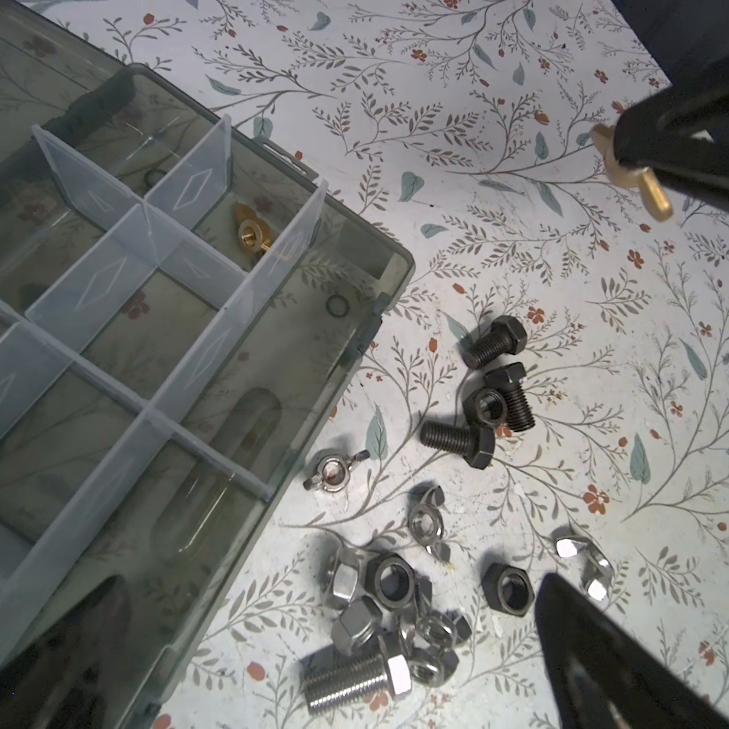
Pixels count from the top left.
Compared with the jaws, the silver bolt at (353, 678) is off to the right.
The fingertips would come level with the silver bolt at (353, 678) after a forward move of 46 mm.
In the wrist camera image, pointing straight at the silver bolt at (353, 678) requires the gripper to move down.
